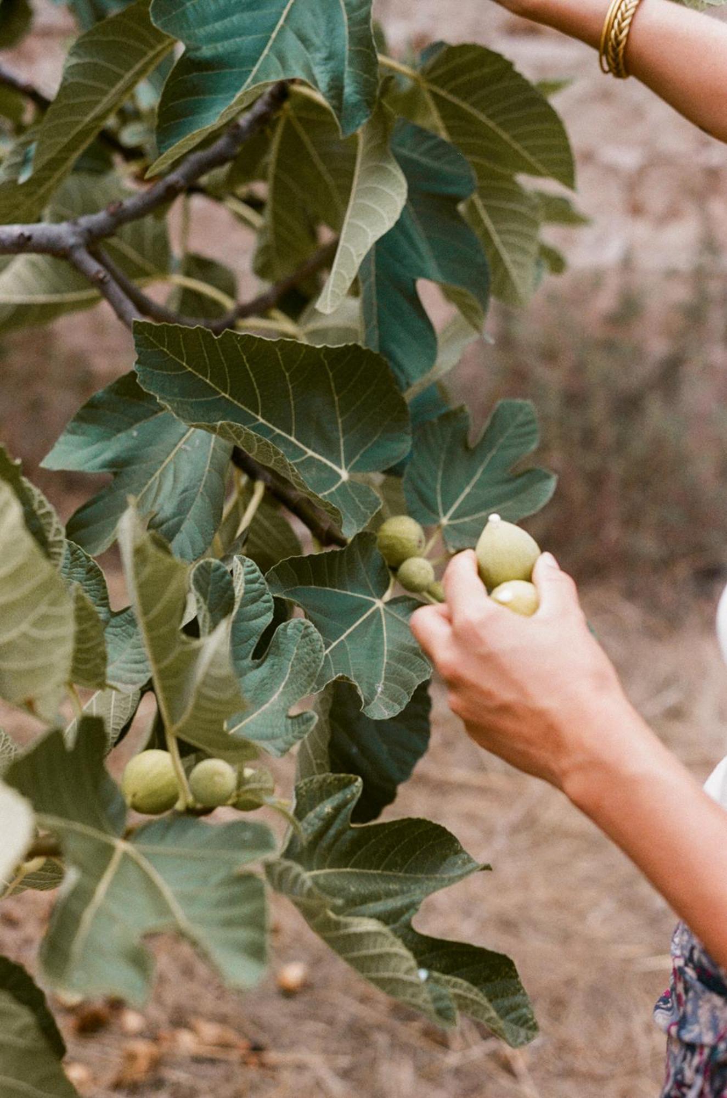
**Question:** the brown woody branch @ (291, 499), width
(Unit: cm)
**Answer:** 1.5 centimeters

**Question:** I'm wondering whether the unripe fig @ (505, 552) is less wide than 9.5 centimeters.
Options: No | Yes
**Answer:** Yes

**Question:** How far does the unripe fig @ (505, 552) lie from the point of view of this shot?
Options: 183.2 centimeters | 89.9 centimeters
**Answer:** 89.9 centimeters

